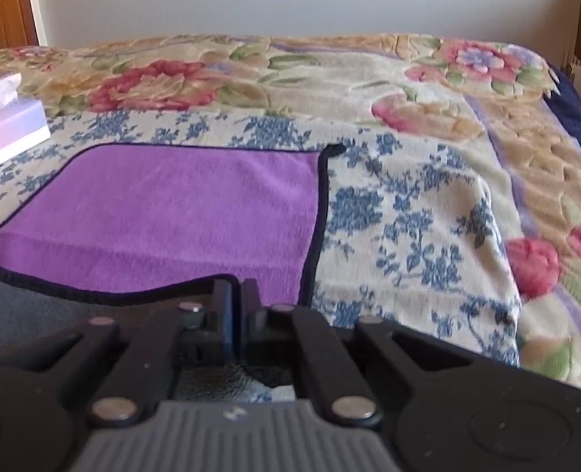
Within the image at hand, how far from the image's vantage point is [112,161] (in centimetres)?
40.4

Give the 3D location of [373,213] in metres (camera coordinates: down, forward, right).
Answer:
(-0.018, 0.340, 0.070)

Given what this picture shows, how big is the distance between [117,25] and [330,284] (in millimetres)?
1801

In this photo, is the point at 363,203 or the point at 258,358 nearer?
the point at 258,358

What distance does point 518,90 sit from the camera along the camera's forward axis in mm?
631

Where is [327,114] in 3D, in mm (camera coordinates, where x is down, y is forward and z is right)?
(-166, 544, 54)

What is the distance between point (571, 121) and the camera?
55.5 cm

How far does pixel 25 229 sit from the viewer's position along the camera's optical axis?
302 mm

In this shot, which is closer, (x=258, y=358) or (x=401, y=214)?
(x=258, y=358)

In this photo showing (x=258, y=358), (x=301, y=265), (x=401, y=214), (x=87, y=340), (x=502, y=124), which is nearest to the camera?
(x=87, y=340)

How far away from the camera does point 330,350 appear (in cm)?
7.8

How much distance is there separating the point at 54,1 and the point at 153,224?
190.9 centimetres

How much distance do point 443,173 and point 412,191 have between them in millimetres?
41

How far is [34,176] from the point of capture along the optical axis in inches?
15.26

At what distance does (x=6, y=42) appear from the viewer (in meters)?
1.384

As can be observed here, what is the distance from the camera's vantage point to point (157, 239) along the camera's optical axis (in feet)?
0.998

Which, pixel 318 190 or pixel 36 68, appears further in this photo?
pixel 36 68

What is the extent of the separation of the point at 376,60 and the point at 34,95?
67.9cm

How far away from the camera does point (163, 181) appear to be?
1.221ft

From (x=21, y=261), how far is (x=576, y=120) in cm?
79.9

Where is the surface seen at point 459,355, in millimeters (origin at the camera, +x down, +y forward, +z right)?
(24, 74, 34)

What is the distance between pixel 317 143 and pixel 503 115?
0.338 metres

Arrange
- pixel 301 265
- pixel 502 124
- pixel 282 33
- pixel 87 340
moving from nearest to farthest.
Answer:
pixel 87 340 < pixel 301 265 < pixel 502 124 < pixel 282 33
